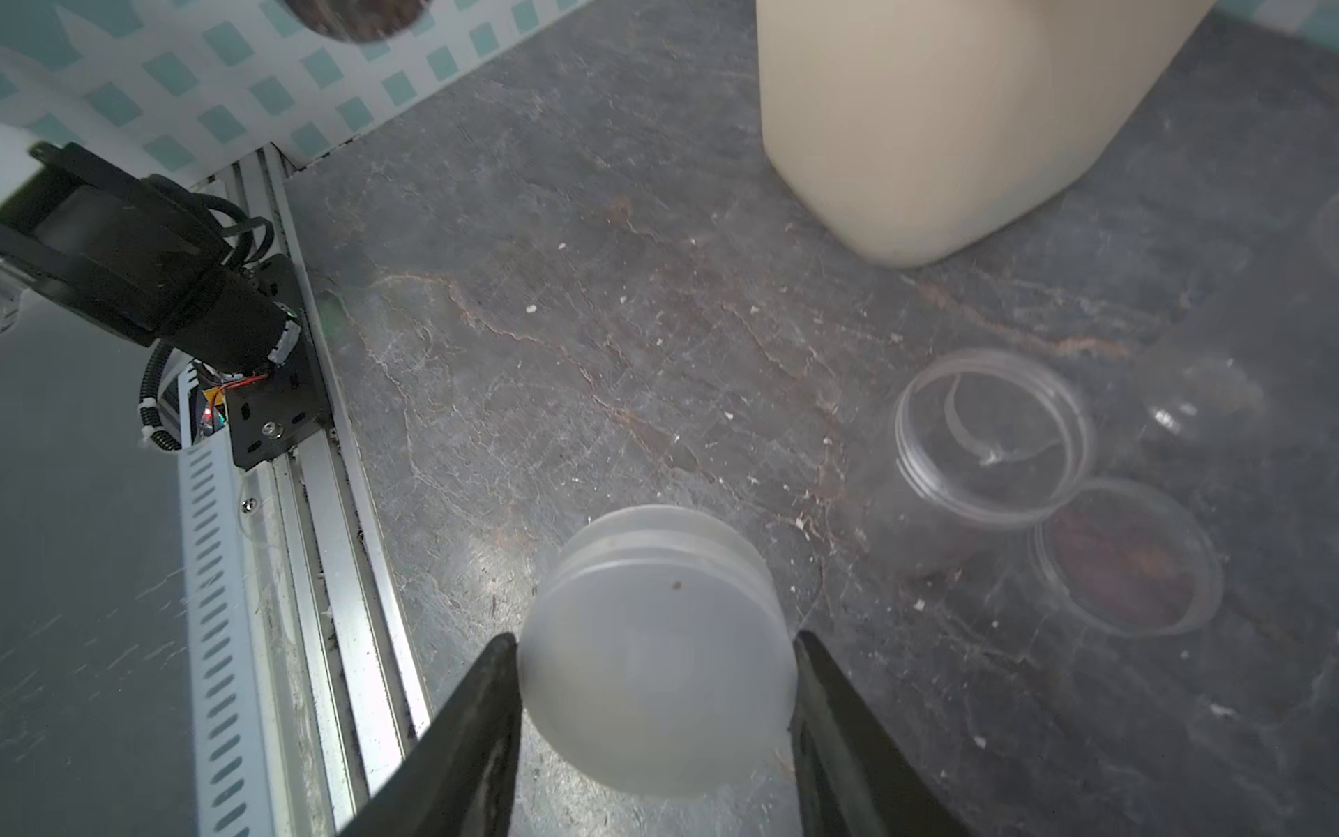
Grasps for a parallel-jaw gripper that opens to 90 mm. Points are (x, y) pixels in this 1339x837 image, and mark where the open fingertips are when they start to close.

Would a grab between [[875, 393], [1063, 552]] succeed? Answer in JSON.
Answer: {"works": true}

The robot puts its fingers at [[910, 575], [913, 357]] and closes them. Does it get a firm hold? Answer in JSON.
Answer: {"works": true}

